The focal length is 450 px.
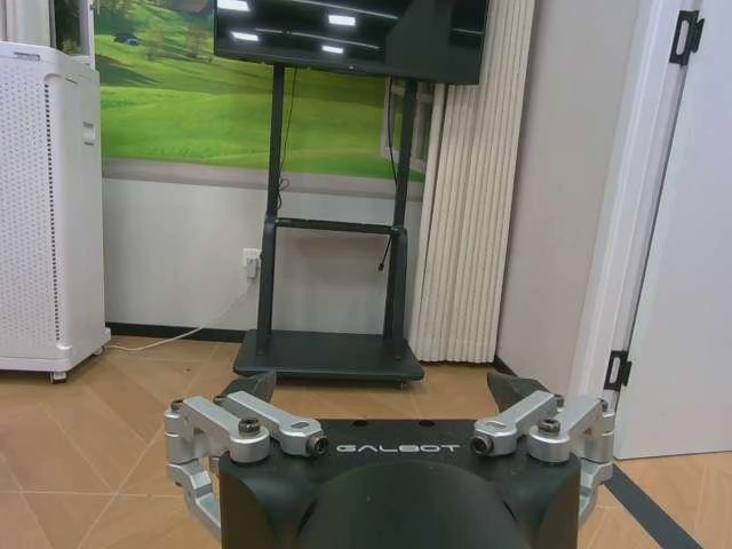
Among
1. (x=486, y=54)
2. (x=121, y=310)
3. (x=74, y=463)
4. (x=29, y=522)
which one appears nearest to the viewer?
(x=29, y=522)

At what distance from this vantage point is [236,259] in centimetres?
196.2

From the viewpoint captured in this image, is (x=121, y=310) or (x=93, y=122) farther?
(x=121, y=310)

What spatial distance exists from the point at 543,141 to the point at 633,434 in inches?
41.13

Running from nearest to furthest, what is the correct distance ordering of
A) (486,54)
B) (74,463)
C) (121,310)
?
(74,463)
(486,54)
(121,310)

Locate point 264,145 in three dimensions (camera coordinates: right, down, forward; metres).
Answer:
(-0.398, -0.553, 1.869)

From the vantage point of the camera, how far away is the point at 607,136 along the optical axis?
1296 millimetres

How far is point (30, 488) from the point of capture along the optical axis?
40.36 inches

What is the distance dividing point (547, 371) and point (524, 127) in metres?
0.977

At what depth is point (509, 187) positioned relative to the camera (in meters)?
1.827

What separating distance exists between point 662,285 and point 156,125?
190.2cm

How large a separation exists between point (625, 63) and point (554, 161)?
1.285ft

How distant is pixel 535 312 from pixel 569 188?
0.467 meters

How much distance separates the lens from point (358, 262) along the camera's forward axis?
78.84 inches

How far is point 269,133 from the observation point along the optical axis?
1861 mm

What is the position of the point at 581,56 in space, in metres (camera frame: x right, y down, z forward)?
(0.720, -0.722, 1.445)

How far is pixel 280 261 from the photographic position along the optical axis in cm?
196.3

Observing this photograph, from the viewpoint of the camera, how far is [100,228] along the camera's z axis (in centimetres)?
163.0

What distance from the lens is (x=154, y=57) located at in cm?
176.9

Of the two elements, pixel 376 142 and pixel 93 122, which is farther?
pixel 376 142

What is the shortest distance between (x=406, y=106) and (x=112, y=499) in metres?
1.584

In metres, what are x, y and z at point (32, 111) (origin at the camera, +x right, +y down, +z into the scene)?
(-0.962, -0.490, 1.307)

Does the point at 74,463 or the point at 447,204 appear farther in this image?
the point at 447,204
